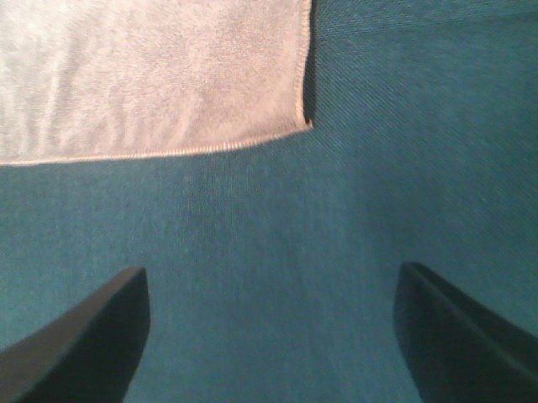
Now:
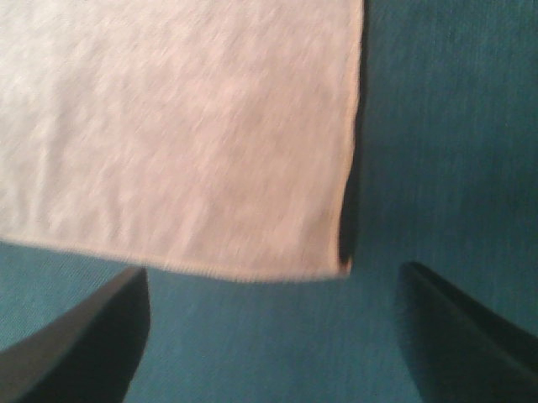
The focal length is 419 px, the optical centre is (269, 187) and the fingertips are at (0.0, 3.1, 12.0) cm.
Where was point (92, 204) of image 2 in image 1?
[99, 117]
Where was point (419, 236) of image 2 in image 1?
[357, 95]
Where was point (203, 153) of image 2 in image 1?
[195, 61]
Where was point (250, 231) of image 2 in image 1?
[236, 112]
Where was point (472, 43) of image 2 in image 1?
out of view
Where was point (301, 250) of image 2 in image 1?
[276, 116]
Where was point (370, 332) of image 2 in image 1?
[327, 172]
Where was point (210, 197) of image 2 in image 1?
[202, 93]
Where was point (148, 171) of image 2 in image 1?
[149, 82]
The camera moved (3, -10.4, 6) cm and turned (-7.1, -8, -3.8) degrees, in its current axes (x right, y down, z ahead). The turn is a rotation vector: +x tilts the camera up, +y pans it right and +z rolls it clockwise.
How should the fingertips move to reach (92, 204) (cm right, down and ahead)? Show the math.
Match in image 1: (99, 117)
Lens distortion: small
Without the rotation = (99, 117) rotated by (7.1, 8, 3.8) degrees = (167, 57)
Shift in y = 57 - 204 = -147 px
Pixels from centre = 57 - 187 = -130 px
Depth = (focal length * move down - pixels from centre * move ahead) / shift = (419 * (-10.4) - (-130) * 6) / (-147) = (-4357.6 - (-780)) / (-147) = -3577.6 / (-147) = 24.3 cm
Right of the camera = (x - centre x) * depth / focal length = (92 - 269) * 24.3 / 419 = -10.3 cm
Down from the camera = (y - centre y) * depth / focal length = (204 - 187) * 24.3 / 419 = 1.0 cm
Offset = (right, down, depth) - fingertips = (-10.3, 1.0, 24.3) - (0.0, 3.1, 12.0) = (-10.3, -2.1, 12.3) cm
Would the fingertips close on that exact spot? no
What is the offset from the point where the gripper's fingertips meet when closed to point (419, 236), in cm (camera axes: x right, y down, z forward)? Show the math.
Match in image 1: (357, 95)
Lens distortion: small
Without the rotation = (357, 95) rotated by (7.1, 8, 3.8) degrees = (433, 42)
Shift in y = 42 - 236 = -194 px
Pixels from centre = 42 - 187 = -145 px
Depth = (focal length * move down - pixels from centre * move ahead) / shift = (419 * (-10.4) - (-145) * 6) / (-194) = (-4357.6 - (-870)) / (-194) = -3487.6 / (-194) = 18.0 cm
Right of the camera = (x - centre x) * depth / focal length = (419 - 269) * 18.0 / 419 = 6.4 cm
Down from the camera = (y - centre y) * depth / focal length = (236 - 187) * 18.0 / 419 = 2.1 cm
Offset = (right, down, depth) - fingertips = (6.4, 2.1, 18.0) - (0.0, 3.1, 12.0) = (6.4, -1.0, 6.0) cm
Would the fingertips close on that exact spot? no
